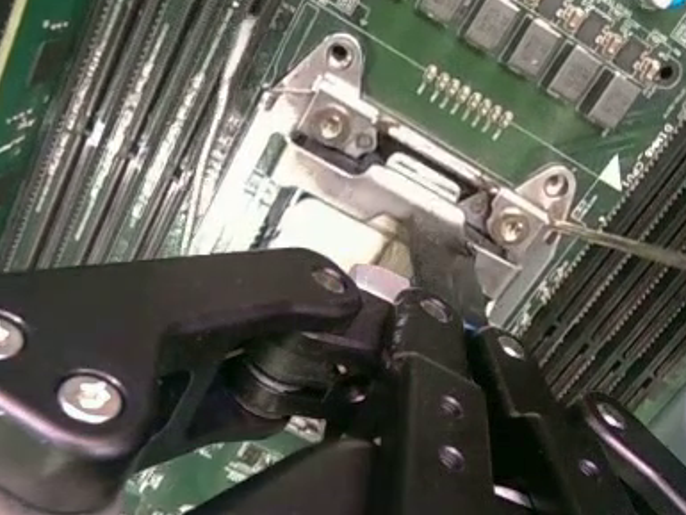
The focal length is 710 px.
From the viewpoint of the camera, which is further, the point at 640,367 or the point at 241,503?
the point at 640,367

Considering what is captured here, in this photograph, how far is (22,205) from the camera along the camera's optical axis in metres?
0.16

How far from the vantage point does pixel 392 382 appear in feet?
0.32

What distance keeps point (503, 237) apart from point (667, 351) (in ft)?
0.18

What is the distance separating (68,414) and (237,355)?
4.4 centimetres

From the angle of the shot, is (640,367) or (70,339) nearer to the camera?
(70,339)

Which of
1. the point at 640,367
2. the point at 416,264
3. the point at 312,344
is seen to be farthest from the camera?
the point at 640,367

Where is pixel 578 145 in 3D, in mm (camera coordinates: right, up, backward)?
(53, 25, -158)

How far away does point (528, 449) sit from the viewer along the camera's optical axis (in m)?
0.10

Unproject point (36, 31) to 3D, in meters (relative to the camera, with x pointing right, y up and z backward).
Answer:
(-0.054, 0.040, -0.129)

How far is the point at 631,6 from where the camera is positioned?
0.15 meters

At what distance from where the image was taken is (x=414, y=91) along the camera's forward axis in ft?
0.51

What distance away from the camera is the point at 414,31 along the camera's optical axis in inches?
5.90

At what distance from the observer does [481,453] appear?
8.5 centimetres

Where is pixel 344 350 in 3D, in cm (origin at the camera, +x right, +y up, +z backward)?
(0.0, -1.4, -10.9)

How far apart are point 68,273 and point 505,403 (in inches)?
2.57

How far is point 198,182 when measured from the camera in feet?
0.54

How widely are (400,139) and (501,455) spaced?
0.08 meters

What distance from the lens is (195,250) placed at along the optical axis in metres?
0.17

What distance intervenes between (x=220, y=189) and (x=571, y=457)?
10.2 cm

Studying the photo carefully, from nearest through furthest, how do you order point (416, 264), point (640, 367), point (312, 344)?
point (312, 344)
point (416, 264)
point (640, 367)

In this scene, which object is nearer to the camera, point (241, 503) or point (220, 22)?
point (241, 503)

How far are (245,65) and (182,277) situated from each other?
0.235ft
